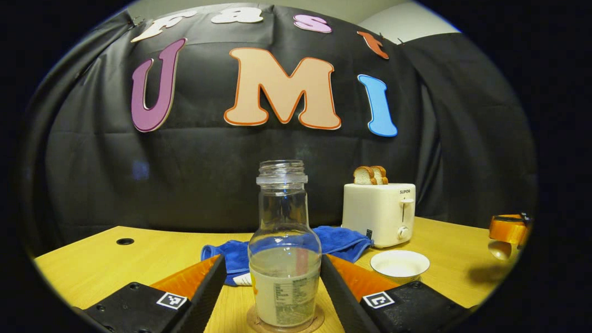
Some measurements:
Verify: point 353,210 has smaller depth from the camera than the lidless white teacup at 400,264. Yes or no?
no

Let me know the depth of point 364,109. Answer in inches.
24.3 inches

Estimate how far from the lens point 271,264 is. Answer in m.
0.106 meters

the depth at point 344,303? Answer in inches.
2.9 inches

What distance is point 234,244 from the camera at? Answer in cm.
32.0 centimeters

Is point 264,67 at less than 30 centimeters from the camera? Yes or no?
no

